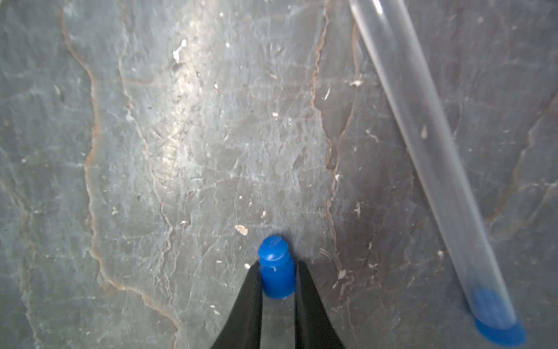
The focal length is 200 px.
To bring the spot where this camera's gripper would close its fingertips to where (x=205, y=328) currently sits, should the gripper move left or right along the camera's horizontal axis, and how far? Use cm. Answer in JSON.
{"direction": "left", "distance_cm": 3.9}

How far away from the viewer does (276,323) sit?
0.106m

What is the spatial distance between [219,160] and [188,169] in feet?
0.048

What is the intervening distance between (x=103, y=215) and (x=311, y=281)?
10.0 centimetres

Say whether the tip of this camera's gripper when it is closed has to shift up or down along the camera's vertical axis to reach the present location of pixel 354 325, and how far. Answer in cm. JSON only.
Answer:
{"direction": "down", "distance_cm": 2.9}

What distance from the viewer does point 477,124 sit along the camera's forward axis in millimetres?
82

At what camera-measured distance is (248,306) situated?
71 mm

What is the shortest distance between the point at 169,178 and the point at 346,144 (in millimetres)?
80

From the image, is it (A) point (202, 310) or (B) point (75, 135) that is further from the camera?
(A) point (202, 310)

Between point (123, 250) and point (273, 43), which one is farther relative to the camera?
point (123, 250)

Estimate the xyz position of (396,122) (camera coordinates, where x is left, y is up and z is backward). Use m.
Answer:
(-0.051, 0.018, -0.082)

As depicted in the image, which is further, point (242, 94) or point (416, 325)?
point (416, 325)

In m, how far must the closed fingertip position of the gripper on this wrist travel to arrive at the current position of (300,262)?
0.014

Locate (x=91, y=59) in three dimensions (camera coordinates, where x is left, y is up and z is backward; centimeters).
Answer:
(7.3, 4.1, -7.7)

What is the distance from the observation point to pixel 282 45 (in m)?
0.076

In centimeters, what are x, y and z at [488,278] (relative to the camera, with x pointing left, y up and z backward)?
(-10.9, -5.2, -9.9)

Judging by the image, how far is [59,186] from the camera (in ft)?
0.293

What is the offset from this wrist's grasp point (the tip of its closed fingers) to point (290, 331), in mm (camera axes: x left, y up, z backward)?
(-8, -33, -12)

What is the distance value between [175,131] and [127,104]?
22 millimetres

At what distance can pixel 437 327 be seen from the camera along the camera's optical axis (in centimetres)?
10.7

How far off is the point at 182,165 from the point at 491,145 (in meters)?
0.135

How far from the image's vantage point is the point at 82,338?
0.359 feet

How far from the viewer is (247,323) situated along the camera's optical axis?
0.217 ft

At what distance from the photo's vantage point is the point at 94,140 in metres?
0.085

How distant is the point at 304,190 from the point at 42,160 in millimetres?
117
